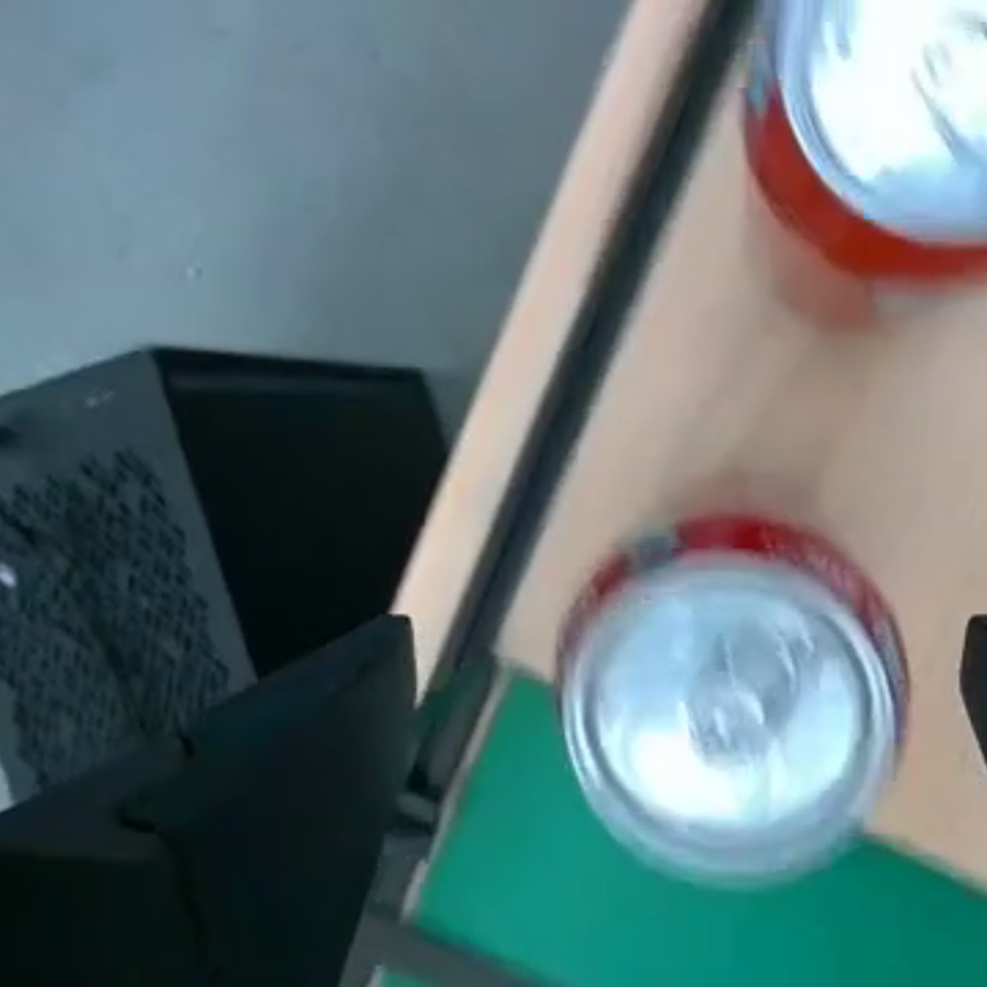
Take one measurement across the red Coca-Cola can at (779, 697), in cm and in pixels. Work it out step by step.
Actual size ≈ 5.5 cm
Endpoints: (560, 697), (903, 697)
Size in pixels = 903 - 560 = 343 px
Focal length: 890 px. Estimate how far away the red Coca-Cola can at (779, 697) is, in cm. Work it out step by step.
Depth = focal length * actual size / size in pixels = 890 * 5.5 / 343 = 14.3 cm
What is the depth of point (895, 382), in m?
0.250
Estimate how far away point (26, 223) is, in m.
1.257
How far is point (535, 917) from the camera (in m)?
0.327
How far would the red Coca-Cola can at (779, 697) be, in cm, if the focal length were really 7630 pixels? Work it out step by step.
Depth = focal length * actual size / size in pixels = 7630 * 5.5 / 343 = 122.3 cm
